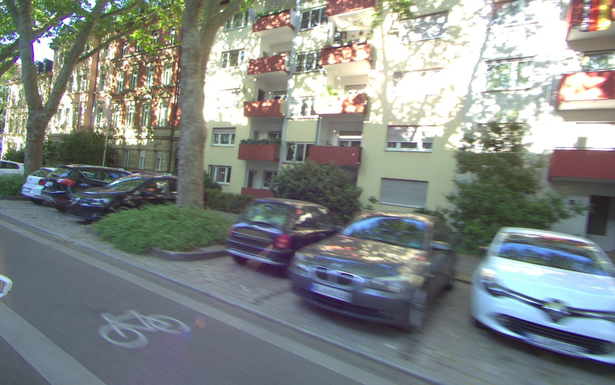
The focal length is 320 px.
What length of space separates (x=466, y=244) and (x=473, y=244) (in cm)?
122

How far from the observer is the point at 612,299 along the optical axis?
359cm

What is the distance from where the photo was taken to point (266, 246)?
571 cm

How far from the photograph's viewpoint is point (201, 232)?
748 centimetres

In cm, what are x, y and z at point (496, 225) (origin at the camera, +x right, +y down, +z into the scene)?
(680, 84, 1144)

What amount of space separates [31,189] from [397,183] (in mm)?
15670

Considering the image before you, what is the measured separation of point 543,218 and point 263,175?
16.6 metres

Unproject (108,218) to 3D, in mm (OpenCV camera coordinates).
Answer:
(-5647, 480, 8897)

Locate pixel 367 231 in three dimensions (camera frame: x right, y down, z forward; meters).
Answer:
(1.19, 0.60, 6.45)

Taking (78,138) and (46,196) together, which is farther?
(78,138)

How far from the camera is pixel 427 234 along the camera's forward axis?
5326 millimetres

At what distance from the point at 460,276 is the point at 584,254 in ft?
9.45

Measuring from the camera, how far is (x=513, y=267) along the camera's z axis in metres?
4.38

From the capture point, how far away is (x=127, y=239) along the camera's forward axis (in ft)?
22.2

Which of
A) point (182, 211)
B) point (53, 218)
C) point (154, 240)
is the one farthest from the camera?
point (53, 218)

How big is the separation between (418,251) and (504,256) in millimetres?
1399

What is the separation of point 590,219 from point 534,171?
18.7 ft

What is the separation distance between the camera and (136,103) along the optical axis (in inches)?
1132

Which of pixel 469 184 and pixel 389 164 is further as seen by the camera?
pixel 389 164

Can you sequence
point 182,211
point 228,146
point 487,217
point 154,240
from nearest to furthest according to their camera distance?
point 154,240, point 182,211, point 487,217, point 228,146

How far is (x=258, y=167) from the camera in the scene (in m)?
22.9

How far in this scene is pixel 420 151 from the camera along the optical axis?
15914mm

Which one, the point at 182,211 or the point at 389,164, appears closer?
the point at 182,211
